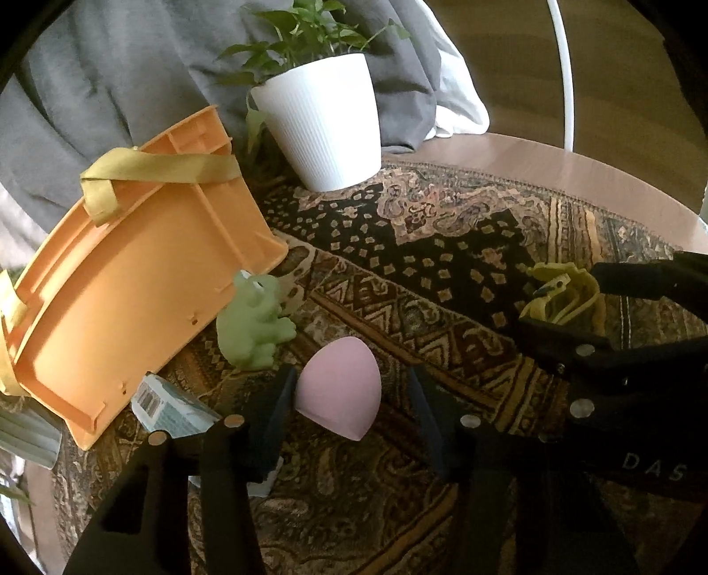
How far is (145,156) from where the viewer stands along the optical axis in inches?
3.94

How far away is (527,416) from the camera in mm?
96

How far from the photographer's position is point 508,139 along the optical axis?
31.4 centimetres

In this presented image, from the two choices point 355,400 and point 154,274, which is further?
point 154,274

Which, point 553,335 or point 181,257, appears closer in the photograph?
point 553,335

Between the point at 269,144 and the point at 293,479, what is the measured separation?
0.437 metres

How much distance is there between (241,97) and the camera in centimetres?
31.0

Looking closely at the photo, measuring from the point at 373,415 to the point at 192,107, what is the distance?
15.14 inches

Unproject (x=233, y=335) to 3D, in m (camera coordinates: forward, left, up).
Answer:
(0.153, 0.071, -0.021)

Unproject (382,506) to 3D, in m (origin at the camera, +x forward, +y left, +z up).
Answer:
(0.090, -0.014, -0.087)

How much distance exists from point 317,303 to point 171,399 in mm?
113

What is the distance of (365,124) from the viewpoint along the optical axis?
25.7 centimetres

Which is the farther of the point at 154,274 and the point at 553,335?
the point at 154,274

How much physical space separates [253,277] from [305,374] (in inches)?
2.89

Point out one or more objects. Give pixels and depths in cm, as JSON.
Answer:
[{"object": "small printed box", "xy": [171, 405], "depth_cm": 9.2}, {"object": "pink egg-shaped sponge", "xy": [340, 386], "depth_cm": 10.4}, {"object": "green soft frog", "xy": [255, 322], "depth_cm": 15.0}, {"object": "plant", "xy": [325, 120], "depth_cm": 23.3}, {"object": "orange basket", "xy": [133, 283], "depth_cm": 14.5}]

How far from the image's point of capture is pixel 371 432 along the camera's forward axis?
116 mm

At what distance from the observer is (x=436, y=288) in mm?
162

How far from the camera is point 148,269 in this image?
15.0 cm
